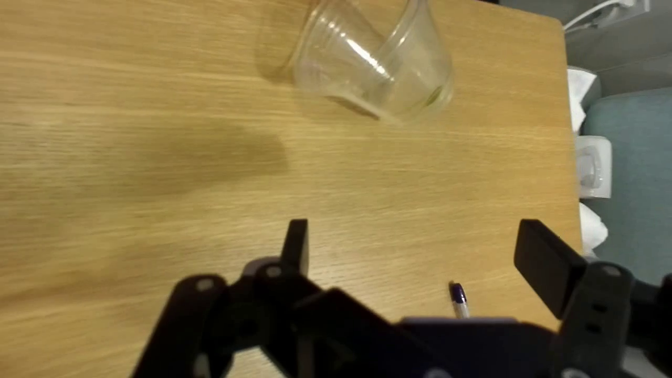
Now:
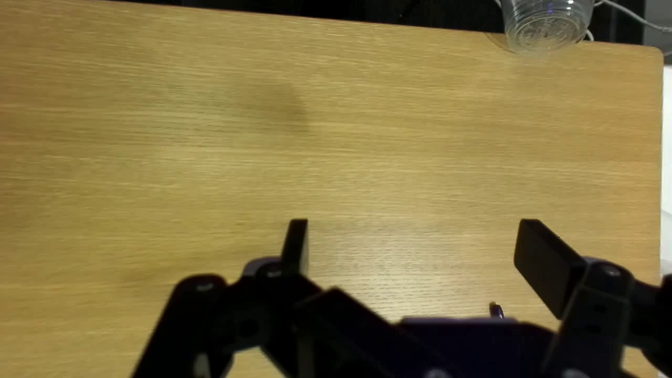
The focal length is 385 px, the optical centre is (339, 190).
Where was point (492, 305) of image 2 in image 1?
[452, 285]
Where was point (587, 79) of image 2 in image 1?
[509, 44]
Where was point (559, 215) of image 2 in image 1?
[500, 182]
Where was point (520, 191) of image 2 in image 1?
[465, 159]
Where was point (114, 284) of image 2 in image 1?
out of view
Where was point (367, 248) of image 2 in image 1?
[316, 234]
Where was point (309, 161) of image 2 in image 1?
[235, 127]
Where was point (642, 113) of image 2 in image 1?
[554, 80]
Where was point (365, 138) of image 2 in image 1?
[302, 98]
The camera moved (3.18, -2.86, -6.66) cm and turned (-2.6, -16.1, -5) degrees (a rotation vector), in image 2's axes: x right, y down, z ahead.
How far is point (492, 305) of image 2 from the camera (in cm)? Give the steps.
Match in image 1: (452, 285)
Lens distortion: small
With the camera's turn undone = (452, 285) rotated by (2.6, 16.1, 5) degrees = (572, 294)
Disparity in x = 572 − 492 = 80 px
Pixels from centre = 572 − 339 = 233 px
Depth = (focal length × move right − pixels from centre × move ahead) ÷ disparity = (385 × 3.18 − 233 × (-6.66)) ÷ 80 = (1224.3 − (-1551.78)) ÷ 80 = 2776.08 ÷ 80 = 34.7 cm
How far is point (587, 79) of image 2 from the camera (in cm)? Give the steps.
Match in image 1: (509, 44)
Lens distortion: small
With the camera's turn undone = (509, 44) rotated by (2.6, 16.1, 5) degrees = (684, 16)
Disparity in x = 684 − 587 = 97 px
Pixels from centre = 684 − 339 = 345 px
Depth = (focal length × move right − pixels from centre × move ahead) ÷ disparity = (385 × 3.18 − 345 × (-6.66)) ÷ 97 = (1224.3 − (-2297.7)) ÷ 97 = 3522 ÷ 97 = 36.3 cm
